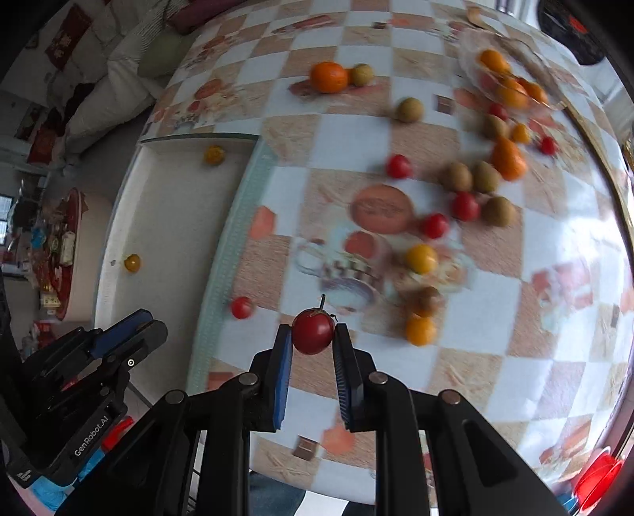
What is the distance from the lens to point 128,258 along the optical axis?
0.226 meters

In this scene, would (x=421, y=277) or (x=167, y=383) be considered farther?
(x=167, y=383)

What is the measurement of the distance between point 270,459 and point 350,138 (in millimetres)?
311

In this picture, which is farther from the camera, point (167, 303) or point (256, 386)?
point (167, 303)

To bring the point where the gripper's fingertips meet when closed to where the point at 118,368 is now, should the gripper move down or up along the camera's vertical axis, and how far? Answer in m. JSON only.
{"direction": "down", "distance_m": 0.022}

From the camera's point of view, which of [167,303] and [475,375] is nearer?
[475,375]

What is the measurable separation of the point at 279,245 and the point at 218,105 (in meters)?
0.212

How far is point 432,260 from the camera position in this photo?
0.154 metres

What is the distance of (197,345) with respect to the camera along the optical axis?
0.176m

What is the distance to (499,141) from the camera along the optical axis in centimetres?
13.0

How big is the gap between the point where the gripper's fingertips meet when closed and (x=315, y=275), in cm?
7.1

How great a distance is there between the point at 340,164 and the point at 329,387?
187mm

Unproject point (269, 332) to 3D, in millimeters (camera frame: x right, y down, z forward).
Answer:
(-35, 52, 200)

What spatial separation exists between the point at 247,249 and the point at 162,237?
116 mm

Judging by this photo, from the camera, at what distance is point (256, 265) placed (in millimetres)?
207

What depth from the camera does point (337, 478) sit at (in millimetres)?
166

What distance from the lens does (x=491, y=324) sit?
150 mm

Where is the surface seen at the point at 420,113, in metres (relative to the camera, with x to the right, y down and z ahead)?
(0.092, -0.133, 0.160)

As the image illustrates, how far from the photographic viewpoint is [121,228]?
0.252 m

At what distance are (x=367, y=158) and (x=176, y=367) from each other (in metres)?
0.278

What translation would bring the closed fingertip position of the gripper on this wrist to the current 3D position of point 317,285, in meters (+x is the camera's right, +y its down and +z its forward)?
(0.004, -0.025, 0.062)

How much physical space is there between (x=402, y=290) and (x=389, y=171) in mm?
92

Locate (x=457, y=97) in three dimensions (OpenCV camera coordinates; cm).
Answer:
(14.7, -17.3, 16.5)

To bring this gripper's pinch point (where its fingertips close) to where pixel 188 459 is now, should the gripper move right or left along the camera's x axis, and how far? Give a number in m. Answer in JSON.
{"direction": "left", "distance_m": 0.037}

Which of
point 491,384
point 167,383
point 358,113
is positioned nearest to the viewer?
point 491,384

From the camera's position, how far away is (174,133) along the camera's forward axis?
0.847 feet

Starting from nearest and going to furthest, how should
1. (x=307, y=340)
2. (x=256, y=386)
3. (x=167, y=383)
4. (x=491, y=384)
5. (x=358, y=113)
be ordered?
(x=256, y=386), (x=307, y=340), (x=491, y=384), (x=358, y=113), (x=167, y=383)
